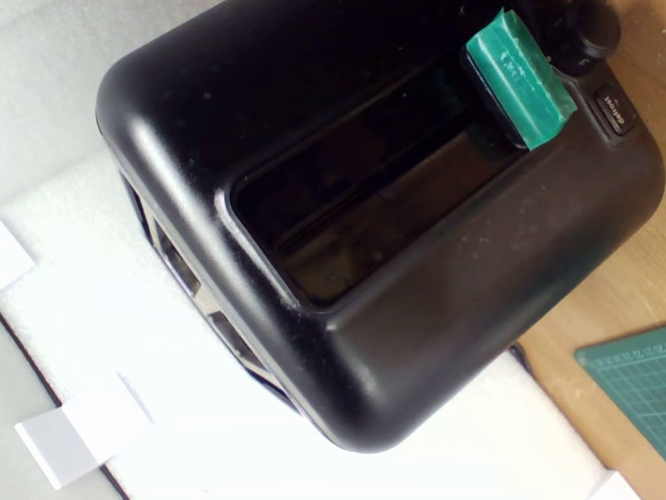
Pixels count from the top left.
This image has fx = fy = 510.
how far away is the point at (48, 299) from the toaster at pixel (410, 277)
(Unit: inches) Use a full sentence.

The Euclidean distance from the toaster at pixel (410, 277) to the point at (48, 299) measures 17.1 inches.

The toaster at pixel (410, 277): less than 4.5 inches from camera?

No

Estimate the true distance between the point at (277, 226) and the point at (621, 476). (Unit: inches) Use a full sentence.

The point at (621, 476) lies at a distance from the point at (277, 226) of about 18.6 inches.

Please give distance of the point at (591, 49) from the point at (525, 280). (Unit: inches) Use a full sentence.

Measured in 3D, the distance from the point at (591, 49) to the point at (525, 280) is 4.3 inches.

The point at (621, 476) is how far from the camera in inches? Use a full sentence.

From the viewpoint of this photo, the point at (621, 476) is 19.2 inches away.

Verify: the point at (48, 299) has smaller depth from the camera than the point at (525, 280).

No

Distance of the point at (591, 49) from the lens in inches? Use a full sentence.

Relative to the camera, the point at (591, 49) sits at a depth of 9.3 inches.

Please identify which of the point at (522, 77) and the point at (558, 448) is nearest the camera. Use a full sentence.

Of the two, the point at (522, 77) and the point at (558, 448), the one nearest the camera is the point at (522, 77).

